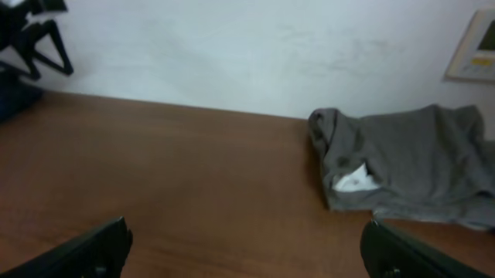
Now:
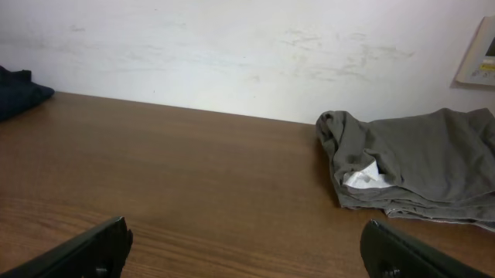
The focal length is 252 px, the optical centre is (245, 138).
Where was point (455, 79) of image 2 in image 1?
[447, 74]
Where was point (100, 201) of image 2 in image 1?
[95, 211]
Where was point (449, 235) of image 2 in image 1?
[433, 234]
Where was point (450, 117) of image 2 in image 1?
[439, 114]
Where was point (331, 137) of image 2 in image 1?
[322, 137]
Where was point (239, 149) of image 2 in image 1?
[231, 149]
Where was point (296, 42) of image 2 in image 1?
[287, 38]
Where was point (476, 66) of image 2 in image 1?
[467, 60]
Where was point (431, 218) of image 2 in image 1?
[416, 219]
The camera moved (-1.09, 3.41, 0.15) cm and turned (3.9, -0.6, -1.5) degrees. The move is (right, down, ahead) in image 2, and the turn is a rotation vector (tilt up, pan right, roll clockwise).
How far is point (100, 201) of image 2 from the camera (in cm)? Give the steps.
Match in image 1: (95, 211)
Lens distortion: small
With the camera's turn undone = (95, 211) rotated by (-3.9, 0.6, 1.5) degrees = (93, 225)
Shift in y = 225 − 201 = 24 px
Pixels from centre = 225 − 138 = 87 px
Depth = (focal length × move down − pixels from centre × move ahead) / shift = (252 × 3.41 − 87 × 0.15) / 24 = (859.32 − 13.05) / 24 = 846.27 / 24 = 35.3 cm
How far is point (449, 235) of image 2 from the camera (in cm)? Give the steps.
Match in image 1: (433, 234)
Lens distortion: small
With the camera's turn undone = (433, 234) rotated by (-3.9, 0.6, 1.5) degrees = (440, 260)
Shift in y = 260 − 235 = 25 px
Pixels from centre = 260 − 138 = 122 px
Depth = (focal length × move down − pixels from centre × move ahead) / shift = (252 × 3.41 − 122 × 0.15) / 25 = (859.32 − 18.3) / 25 = 841.02 / 25 = 33.6 cm
